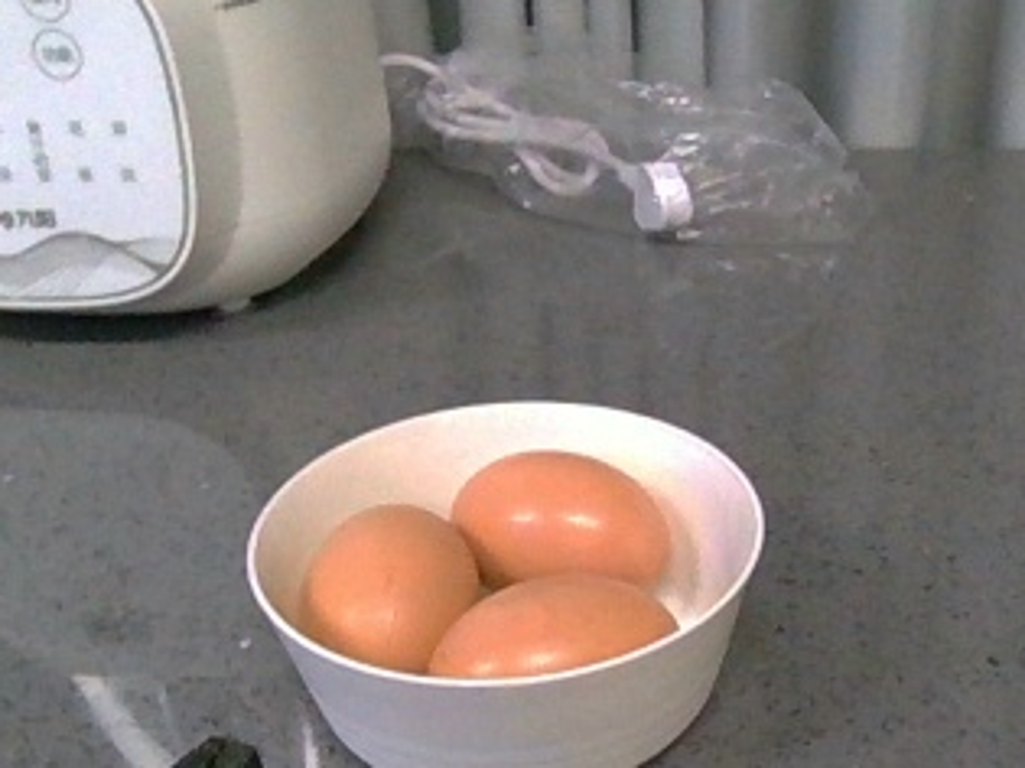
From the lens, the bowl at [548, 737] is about 0.27 m away.
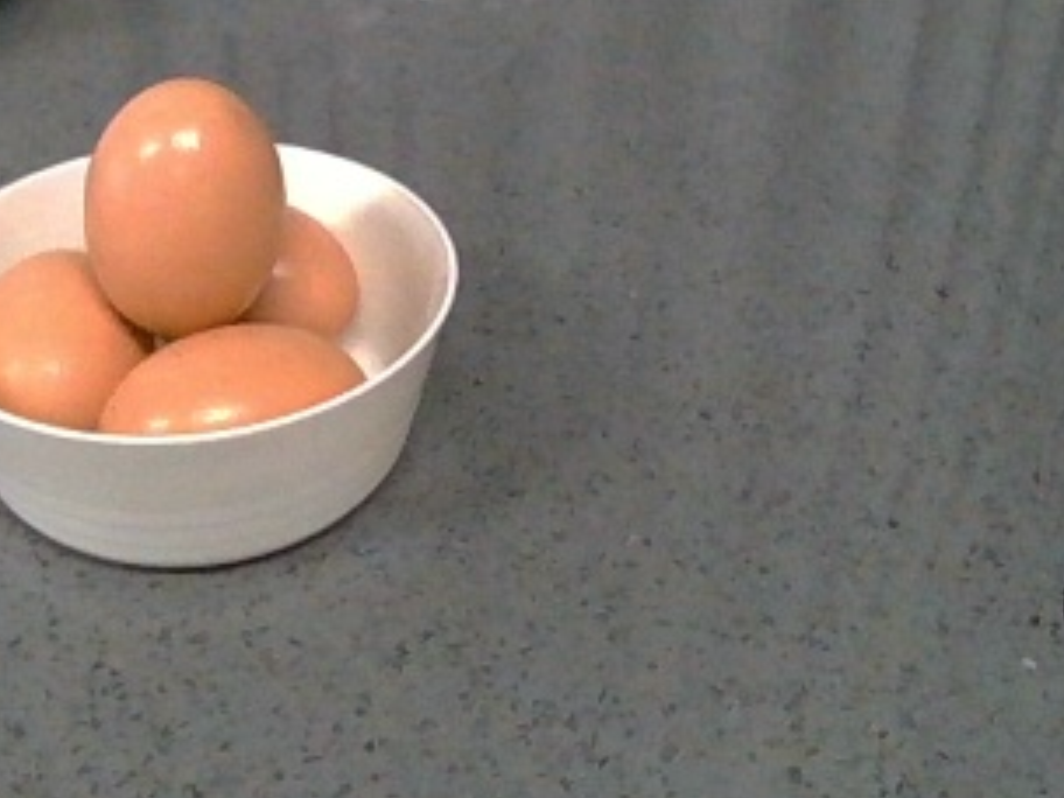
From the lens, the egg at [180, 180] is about 0.28 m away.
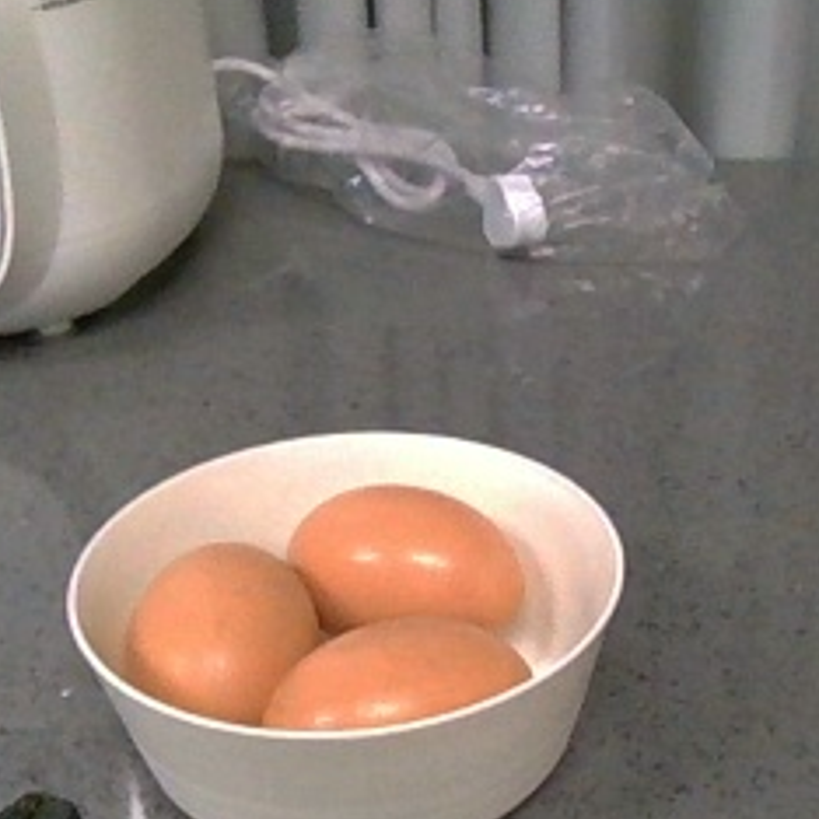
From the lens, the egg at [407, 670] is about 0.27 m away.
